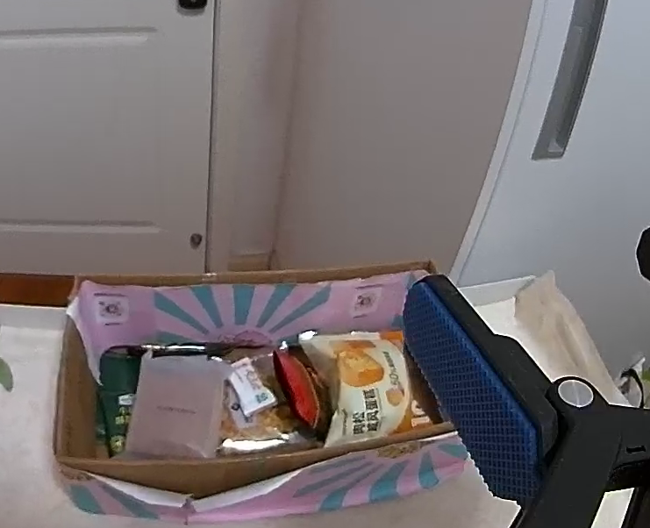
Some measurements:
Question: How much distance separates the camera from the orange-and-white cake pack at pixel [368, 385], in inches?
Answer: About 17 in from the camera.

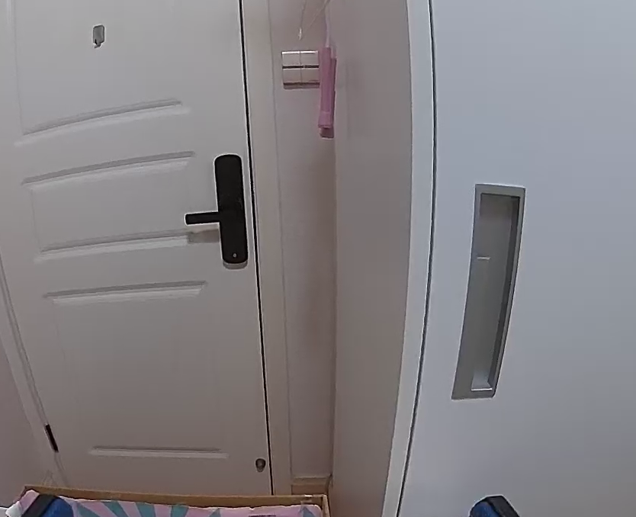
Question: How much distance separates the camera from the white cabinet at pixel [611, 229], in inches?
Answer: About 15 in from the camera.

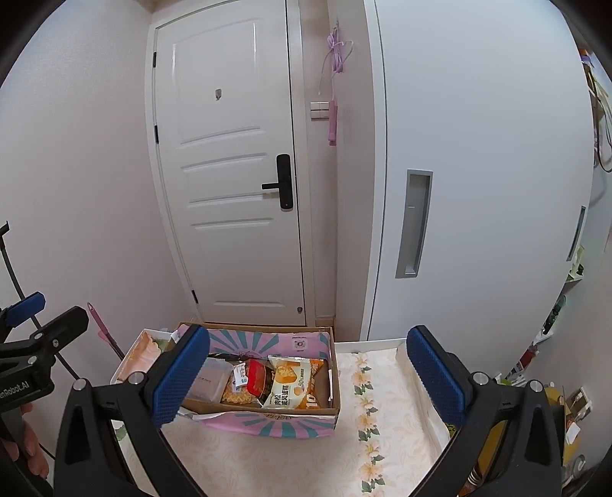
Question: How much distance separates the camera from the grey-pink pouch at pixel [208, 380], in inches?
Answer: About 14 in from the camera.

